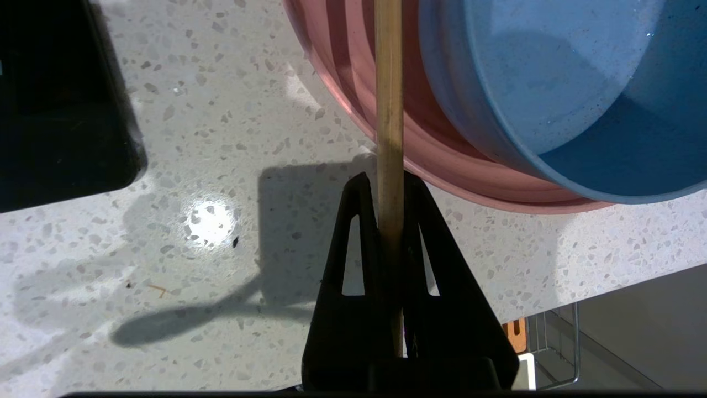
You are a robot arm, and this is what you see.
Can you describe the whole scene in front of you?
My black gripper is holding a thin wooden stick above a pale speckled surface. At the upper right, a blue bowl sits on a pink dish, and a flat black object lies at the upper left. Past the surface's edge at the lower right, part of a wire rack and something orange are visible.
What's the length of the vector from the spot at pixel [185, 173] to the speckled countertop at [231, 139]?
~2.2 cm.
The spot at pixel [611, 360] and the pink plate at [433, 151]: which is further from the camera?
The spot at pixel [611, 360].
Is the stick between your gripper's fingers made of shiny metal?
No, the stick looks like light brown wood or bamboo.
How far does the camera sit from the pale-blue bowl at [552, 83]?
~14.5 cm.
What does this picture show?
It shows a black gripper with a slim wooden stick over a speckled surface, near a blue bowl resting on a pink dish.
